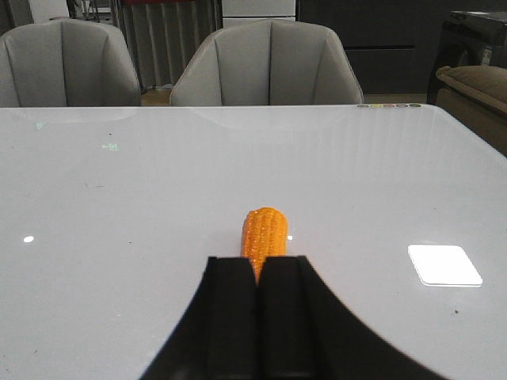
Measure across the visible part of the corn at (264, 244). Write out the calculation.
Physical span: about 4.3 cm
Edge pixels: (242, 243), (287, 246)
Span in pixels = sqrt((287 - 242)^2 + (246 - 243)^2) = 45 px
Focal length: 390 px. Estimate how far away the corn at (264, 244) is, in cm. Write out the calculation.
Distance = focal length * physical span / span in pixels = 390 * 4.3 / 45 = 37.3 cm
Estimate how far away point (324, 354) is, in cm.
7.7
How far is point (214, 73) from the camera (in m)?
1.035
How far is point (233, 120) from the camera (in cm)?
80.9
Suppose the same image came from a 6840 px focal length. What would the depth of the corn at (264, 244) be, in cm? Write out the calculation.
Distance = focal length * physical span / span in pixels = 6840 * 4.3 / 45 = 653.6 cm
